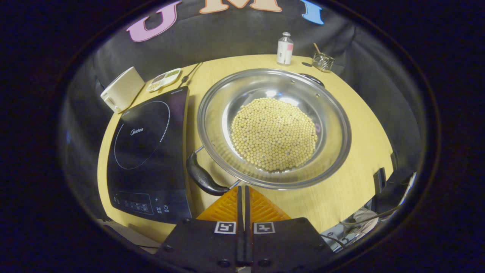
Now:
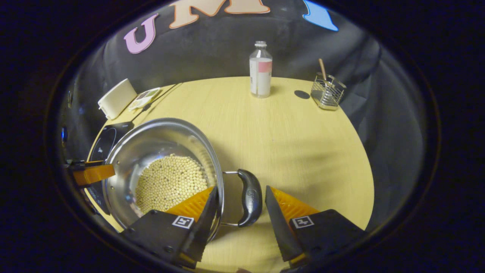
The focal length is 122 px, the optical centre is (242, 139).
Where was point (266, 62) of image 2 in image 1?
[291, 44]
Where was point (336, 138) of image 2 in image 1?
[339, 86]
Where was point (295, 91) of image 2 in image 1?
[302, 63]
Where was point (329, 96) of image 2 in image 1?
[326, 64]
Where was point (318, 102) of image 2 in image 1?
[320, 68]
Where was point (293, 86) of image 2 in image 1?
[298, 60]
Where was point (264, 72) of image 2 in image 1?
[290, 50]
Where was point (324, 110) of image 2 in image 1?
[324, 72]
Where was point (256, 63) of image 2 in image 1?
[286, 45]
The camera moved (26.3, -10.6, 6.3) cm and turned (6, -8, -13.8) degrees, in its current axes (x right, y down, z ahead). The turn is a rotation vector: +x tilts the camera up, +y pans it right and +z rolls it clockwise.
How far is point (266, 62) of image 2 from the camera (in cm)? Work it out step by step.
Match in image 1: (291, 44)
Lens distortion: too large to triangulate
Estimated depth: about 24.5 cm
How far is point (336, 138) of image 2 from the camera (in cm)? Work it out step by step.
Match in image 1: (339, 86)
Lens distortion: too large to triangulate
Estimated depth: about 24.4 cm
